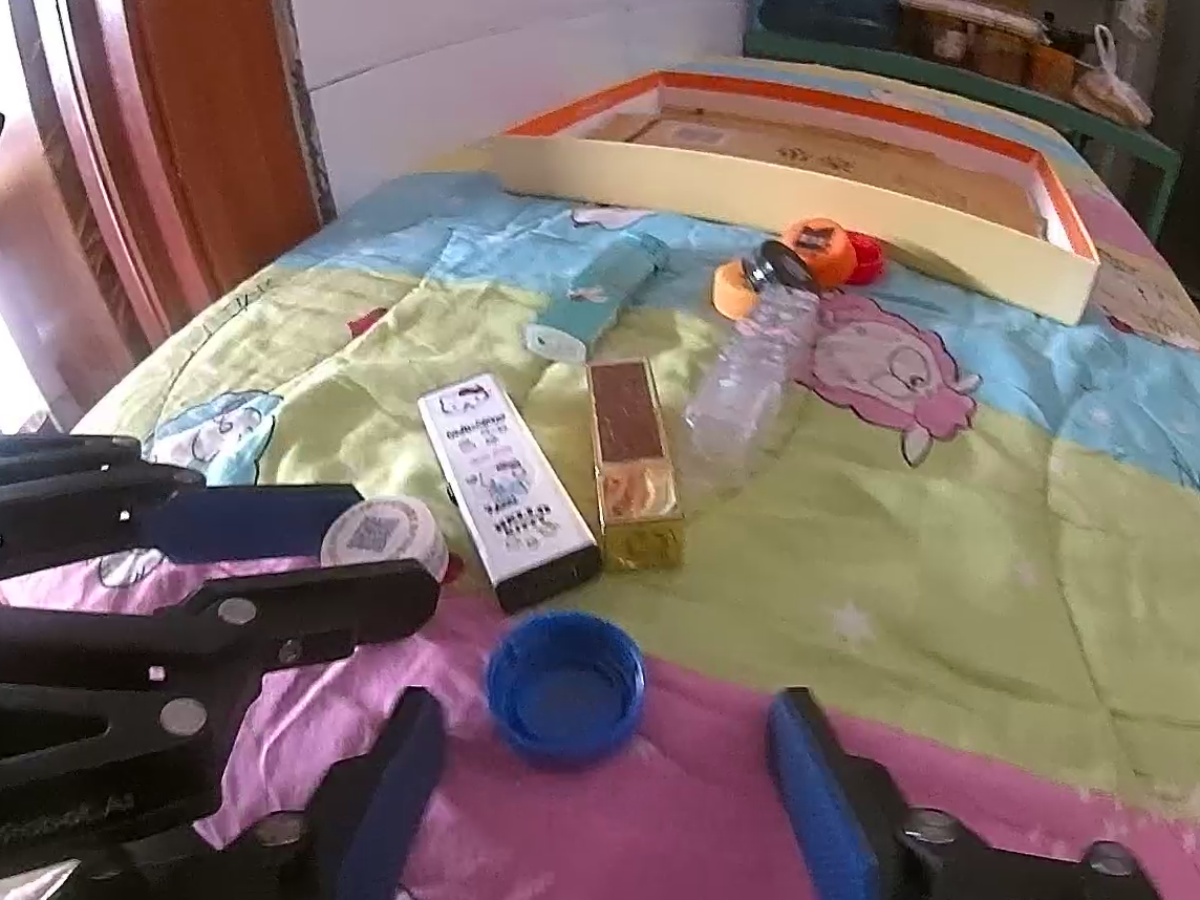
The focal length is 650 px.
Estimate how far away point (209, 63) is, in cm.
21.0
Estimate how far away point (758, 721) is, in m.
0.124
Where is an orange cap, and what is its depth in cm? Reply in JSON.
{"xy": [823, 245], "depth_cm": 22.2}
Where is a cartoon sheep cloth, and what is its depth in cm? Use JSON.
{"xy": [882, 368], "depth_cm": 19.8}
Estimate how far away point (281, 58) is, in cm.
24.6
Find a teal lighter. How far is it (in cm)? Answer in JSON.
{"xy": [573, 321], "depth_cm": 20.4}
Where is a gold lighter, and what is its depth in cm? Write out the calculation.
Position in the image: (631, 449)
Edges: (594, 467), (671, 461)
Size in the image = sqrt((671 - 594)**2 + (467 - 461)**2) = 77 px
Actual size ~ 1.8 cm
Distance = focal length * actual size / size in the image = 650 * 1.8 / 77 = 15.2 cm
